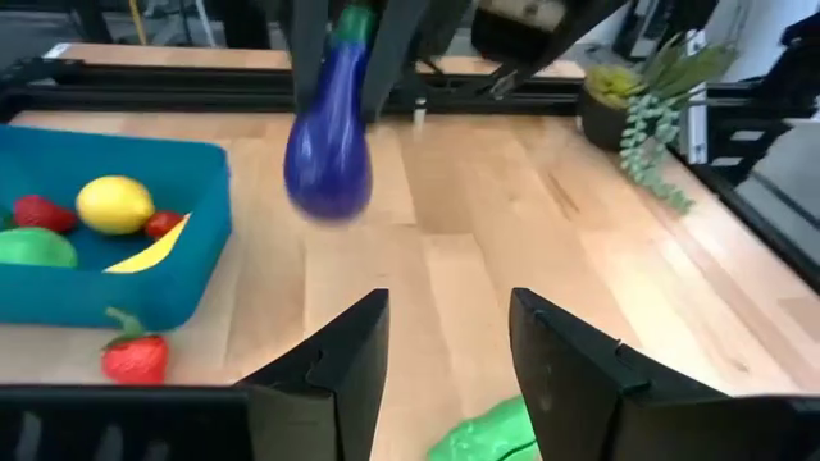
If you slide a card upward over the picture from the bottom, which of the purple eggplant or the green cap at 354,26 disappears later? -> the green cap
If a caption for this image read 'the purple eggplant is on the left, the strawberry at 135,356 is on the right', would the caption contain an error? -> yes
If the robot finishes with the strawberry at 135,356 and moves on to the green cap at 354,26, is its sideways motion in the image to the right or left? -> right
In a horizontally flipped copy of this photo, which side would the purple eggplant be on compared with the lemon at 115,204, right or left? -> left
Which way, right or left, should the lemon be pushed, as seen from the camera, to bring it to the middle of the picture? -> right
Suppose we store range-from-camera for the lemon and the purple eggplant. Which gets the maximum of the two ranges, the lemon or the purple eggplant? -> the lemon
